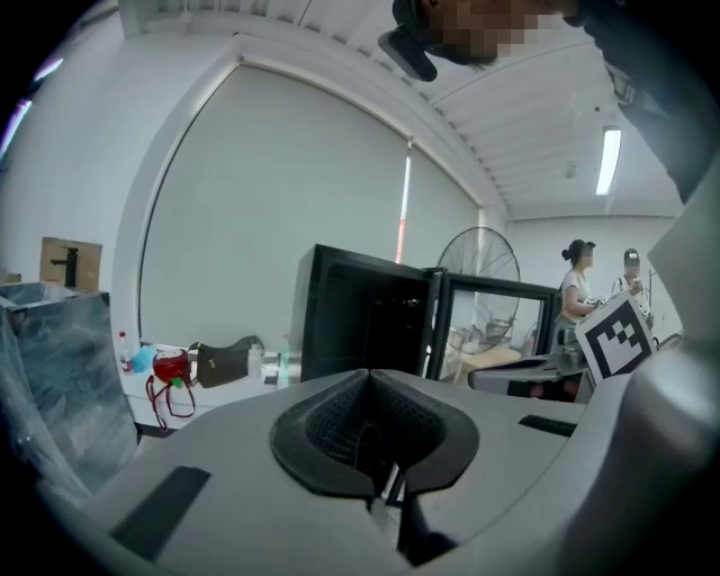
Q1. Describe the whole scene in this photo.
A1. The view is from a gripper in a bright white room with large pale blinds or panels along the wall. A black box-shaped appliance stands with its door open, next to a table holding bags and bottles, with a large round fan behind it. One person leans in at the top of the view, and two more people stand in the background on the right.

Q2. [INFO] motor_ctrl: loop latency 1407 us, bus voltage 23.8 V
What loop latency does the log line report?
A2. The log line reports a loop latency of 1407 us.

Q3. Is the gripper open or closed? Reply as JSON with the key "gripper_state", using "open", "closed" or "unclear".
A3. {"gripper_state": "unclear"}

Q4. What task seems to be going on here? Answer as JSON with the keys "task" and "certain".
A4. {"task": "possibly putting something into or taking something out of an open black appliance, or closing its door", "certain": false}

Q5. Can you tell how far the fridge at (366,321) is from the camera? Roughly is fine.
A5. The depth is 31 in.

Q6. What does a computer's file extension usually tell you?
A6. The type of file

